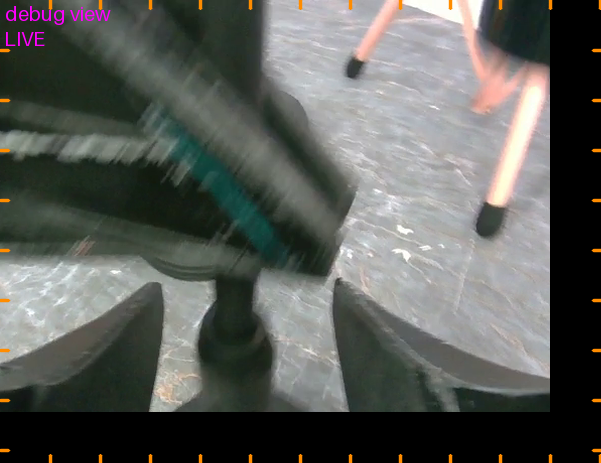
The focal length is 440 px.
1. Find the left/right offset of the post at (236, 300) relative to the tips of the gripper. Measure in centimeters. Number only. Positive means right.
-0.3
